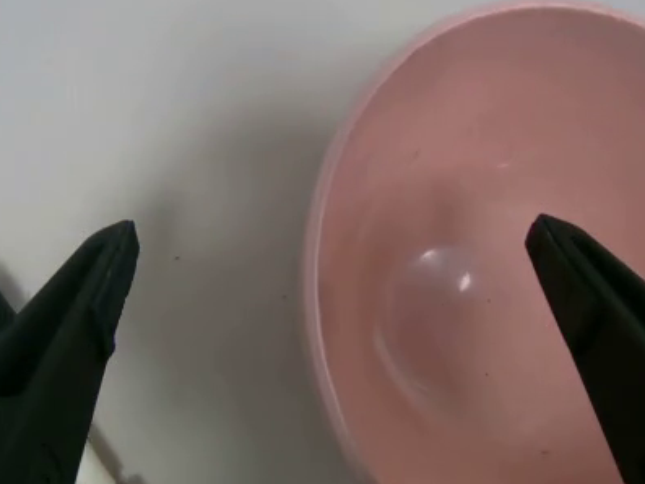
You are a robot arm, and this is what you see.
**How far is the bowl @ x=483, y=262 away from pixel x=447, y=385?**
47 millimetres

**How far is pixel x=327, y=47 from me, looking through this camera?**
220 millimetres

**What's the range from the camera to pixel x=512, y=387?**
191 millimetres

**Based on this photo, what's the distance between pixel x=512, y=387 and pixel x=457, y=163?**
83 millimetres

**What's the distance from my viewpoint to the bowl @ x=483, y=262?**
197 millimetres

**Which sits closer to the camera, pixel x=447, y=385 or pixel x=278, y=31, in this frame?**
pixel x=447, y=385

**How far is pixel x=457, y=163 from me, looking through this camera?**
186 millimetres

